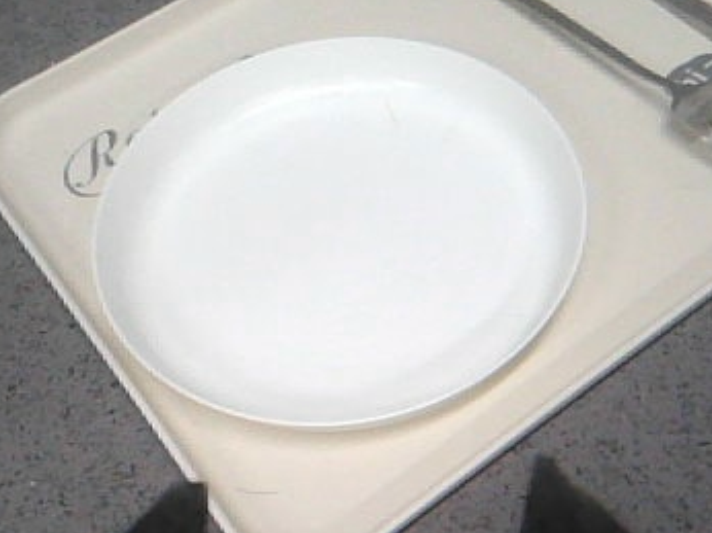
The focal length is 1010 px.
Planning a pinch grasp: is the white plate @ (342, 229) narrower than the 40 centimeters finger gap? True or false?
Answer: True
